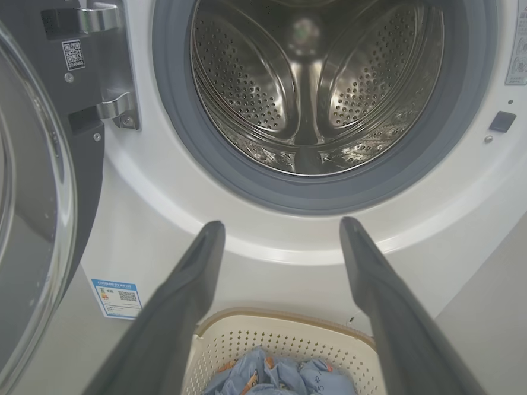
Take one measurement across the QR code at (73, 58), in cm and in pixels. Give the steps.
Actual size ~ 2.0 cm
Endpoints: (70, 41), (76, 69)
Apparent size = sqrt((76 - 70)**2 + (69 - 41)**2) = 29 px
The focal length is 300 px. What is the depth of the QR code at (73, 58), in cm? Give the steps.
Depth = focal length * actual size / apparent size = 300 * 2.0 / 29 = 20.7 cm
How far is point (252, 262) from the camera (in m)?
0.416
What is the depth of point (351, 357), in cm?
44.1
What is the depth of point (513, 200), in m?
0.351
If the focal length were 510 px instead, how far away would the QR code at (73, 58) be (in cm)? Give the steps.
Depth = focal length * actual size / apparent size = 510 * 2.0 / 29 = 35.2 cm
